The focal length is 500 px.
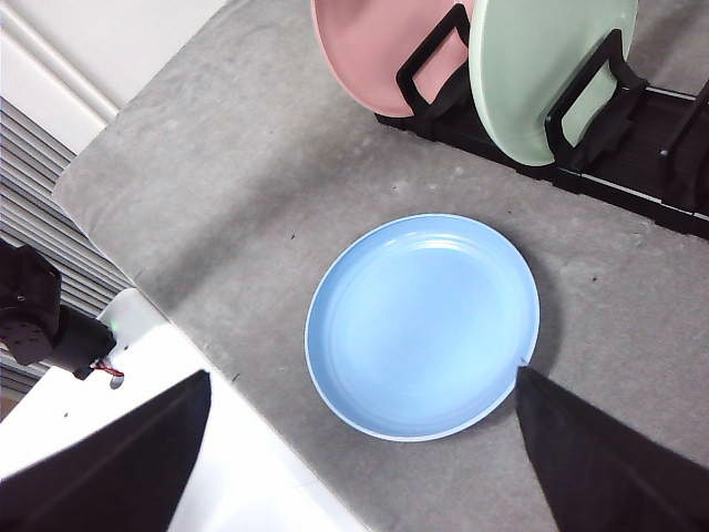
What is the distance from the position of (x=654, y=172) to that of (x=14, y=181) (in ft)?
5.043

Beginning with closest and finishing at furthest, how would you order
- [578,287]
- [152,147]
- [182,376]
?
[578,287] < [182,376] < [152,147]

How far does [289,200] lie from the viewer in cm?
57.5

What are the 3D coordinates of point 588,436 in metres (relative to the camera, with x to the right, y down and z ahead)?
(0.039, 0.030, 0.088)

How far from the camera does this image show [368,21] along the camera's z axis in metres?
0.500

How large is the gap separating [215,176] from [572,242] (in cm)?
44.5

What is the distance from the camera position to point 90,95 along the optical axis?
1419 millimetres

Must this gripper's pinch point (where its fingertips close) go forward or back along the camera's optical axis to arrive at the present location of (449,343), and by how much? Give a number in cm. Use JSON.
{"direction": "forward", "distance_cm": 28.4}

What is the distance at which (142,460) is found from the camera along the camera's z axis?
0.091 m

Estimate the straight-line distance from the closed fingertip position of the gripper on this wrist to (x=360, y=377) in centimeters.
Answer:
30.6

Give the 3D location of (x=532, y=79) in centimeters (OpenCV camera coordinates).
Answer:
(13.7, -15.0, 40.6)

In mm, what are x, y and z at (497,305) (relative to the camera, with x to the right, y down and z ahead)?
(109, 33, 403)

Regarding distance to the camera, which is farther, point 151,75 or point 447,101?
point 151,75

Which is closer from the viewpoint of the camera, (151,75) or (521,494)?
(521,494)

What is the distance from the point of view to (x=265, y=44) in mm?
759

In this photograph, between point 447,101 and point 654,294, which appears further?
point 447,101

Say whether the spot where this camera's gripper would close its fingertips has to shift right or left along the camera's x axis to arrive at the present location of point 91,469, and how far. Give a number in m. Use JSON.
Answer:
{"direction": "left", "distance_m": 0.043}

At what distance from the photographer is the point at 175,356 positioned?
0.528 m

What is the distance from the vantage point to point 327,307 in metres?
0.458

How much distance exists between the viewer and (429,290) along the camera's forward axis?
0.437 meters

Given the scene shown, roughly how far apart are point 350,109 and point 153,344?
1.166 ft

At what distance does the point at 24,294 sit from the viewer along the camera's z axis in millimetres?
462

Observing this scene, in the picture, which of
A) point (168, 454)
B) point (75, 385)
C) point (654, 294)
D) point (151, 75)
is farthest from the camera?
point (151, 75)

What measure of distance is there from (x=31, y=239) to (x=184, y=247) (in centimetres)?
115.0

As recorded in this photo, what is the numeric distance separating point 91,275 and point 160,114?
110.9cm

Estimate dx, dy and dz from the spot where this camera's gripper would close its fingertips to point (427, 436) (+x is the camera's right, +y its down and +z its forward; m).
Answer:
(0.045, 0.094, 0.236)

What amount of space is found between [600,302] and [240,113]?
0.528m
